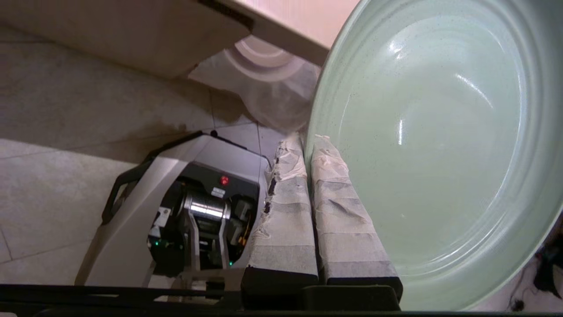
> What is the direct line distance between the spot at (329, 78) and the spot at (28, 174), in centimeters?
about 107.3 cm
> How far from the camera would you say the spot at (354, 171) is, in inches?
about 6.0 in
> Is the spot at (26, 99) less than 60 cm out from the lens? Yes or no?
no
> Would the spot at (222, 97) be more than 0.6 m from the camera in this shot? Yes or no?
yes
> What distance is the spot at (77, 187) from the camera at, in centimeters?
about 90.9 cm
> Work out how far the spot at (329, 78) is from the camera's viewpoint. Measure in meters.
about 0.126 m
